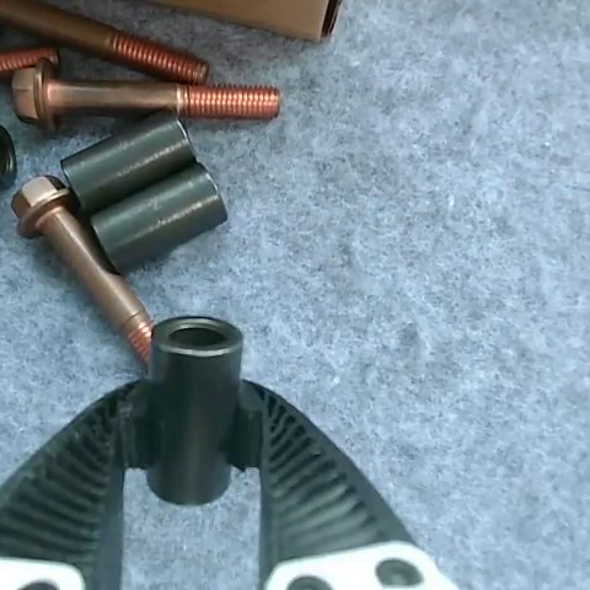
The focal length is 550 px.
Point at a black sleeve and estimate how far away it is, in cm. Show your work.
Position in the image: (193, 361)
Endpoints: (153, 409), (235, 412)
Apparent span = √((235 − 153)² + (412 − 409)²) = 82 px
Physical span ≈ 1.6 cm
Depth = focal length × physical span / apparent span = 550 × 1.6 / 82 = 10.7 cm
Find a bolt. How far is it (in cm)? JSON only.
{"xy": [82, 252], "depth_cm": 14.8}
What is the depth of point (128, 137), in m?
0.15
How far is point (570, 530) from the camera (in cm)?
15.0
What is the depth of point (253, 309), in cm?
15.8
